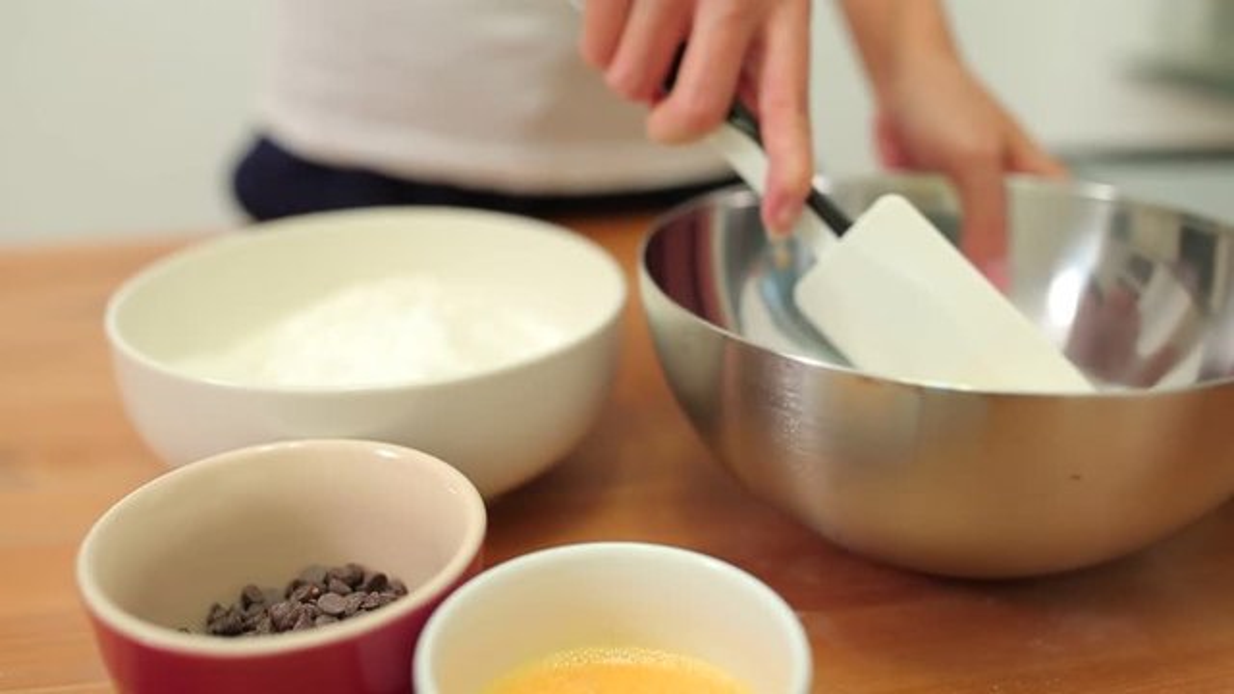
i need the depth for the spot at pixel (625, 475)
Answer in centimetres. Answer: 78.6 centimetres.
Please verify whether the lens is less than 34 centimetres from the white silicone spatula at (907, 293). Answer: No.
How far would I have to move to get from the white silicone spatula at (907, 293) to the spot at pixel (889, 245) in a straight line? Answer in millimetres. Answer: 19 millimetres.
